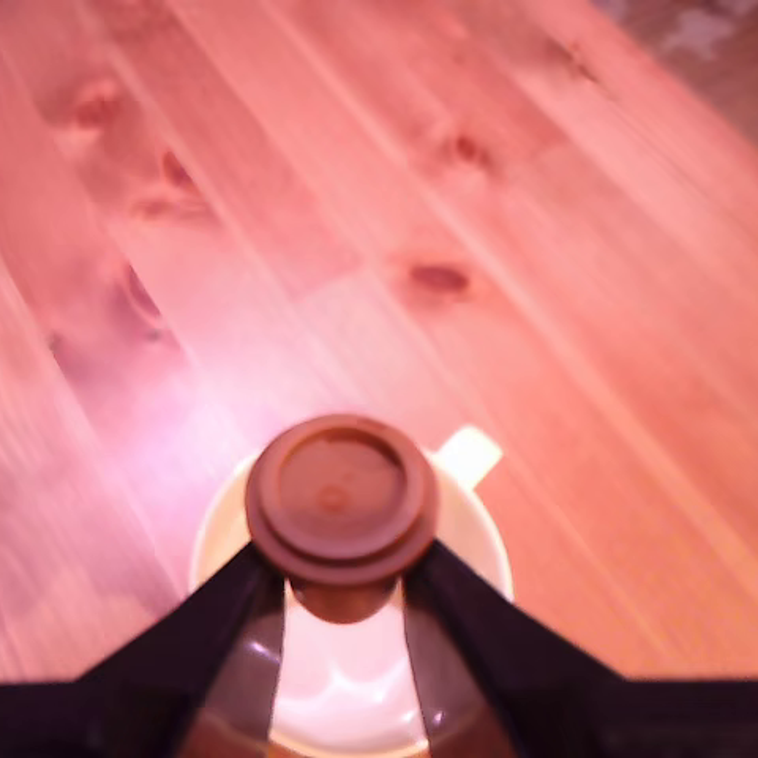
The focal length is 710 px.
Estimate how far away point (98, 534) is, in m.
0.26
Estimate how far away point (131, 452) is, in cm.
27.0
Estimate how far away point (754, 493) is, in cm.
28.2
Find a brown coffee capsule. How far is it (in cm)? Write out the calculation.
Position in the image: (343, 488)
Edge pixels: (275, 440), (404, 569)
Apparent size = sqrt((404 - 275)**2 + (569 - 440)**2) = 182 px
True size ~ 2.6 cm
Depth = focal length * true size / apparent size = 710 * 2.6 / 182 = 10.1 cm
